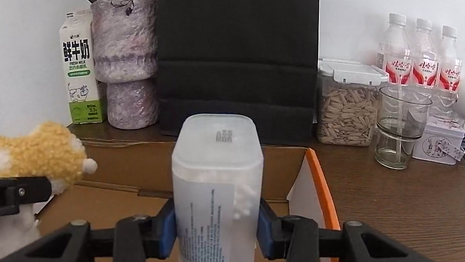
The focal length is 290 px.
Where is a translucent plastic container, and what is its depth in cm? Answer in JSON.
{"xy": [217, 167], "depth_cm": 10.0}
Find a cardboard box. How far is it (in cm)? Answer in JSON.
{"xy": [288, 167], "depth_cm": 29.1}
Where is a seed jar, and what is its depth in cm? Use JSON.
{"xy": [346, 105], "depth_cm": 40.9}
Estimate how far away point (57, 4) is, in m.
0.560
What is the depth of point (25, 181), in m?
0.138
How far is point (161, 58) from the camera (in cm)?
44.5
